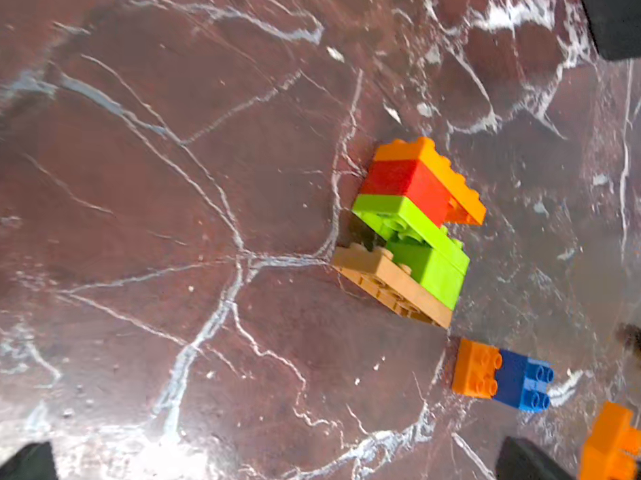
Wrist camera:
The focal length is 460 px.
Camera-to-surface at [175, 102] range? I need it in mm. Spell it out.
one hundred seventy-one millimetres
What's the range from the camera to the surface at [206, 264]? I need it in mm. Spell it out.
one hundred eighty-seven millimetres
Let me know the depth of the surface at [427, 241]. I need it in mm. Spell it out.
two hundred thirty-two millimetres
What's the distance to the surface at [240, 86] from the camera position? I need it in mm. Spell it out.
one hundred eighty-nine millimetres
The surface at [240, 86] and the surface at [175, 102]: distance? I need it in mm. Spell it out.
thirty-one millimetres
